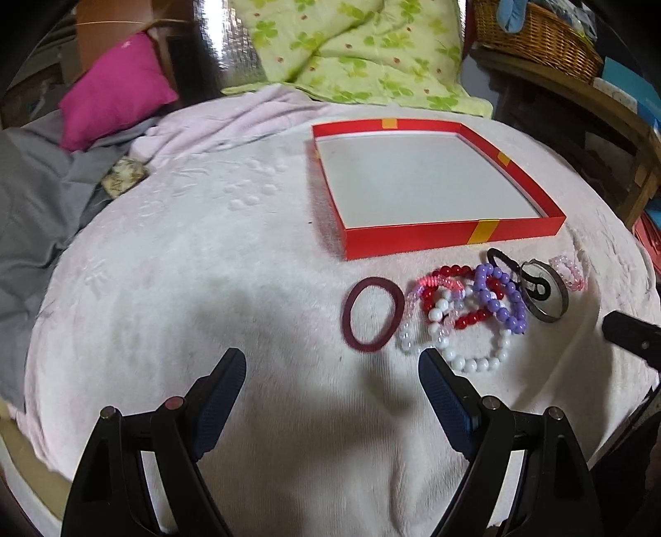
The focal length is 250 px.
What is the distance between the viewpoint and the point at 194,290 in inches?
7.61

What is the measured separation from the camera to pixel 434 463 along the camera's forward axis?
0.111 metres

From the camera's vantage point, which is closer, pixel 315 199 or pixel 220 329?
pixel 220 329

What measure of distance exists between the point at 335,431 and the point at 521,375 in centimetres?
13.4

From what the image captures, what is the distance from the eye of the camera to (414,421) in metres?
0.128

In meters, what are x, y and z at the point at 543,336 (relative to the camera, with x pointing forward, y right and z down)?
(0.145, 0.169, 0.042)

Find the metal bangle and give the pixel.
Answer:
(545, 295)

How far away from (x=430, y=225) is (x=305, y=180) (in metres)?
0.172

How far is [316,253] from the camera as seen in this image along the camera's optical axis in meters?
0.211

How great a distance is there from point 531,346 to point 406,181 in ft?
0.690

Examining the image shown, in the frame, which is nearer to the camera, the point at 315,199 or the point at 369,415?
the point at 369,415

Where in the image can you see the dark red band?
(372, 313)

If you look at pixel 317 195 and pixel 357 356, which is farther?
pixel 317 195

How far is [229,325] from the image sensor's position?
0.172 m

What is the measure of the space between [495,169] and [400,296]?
279 millimetres

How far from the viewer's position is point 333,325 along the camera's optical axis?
6.65 inches

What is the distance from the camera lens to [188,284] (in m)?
0.198

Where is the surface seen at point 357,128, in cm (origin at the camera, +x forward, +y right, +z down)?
(34.4, 4.3, -24.4)

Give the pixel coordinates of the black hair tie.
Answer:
(501, 260)

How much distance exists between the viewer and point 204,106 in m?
0.461
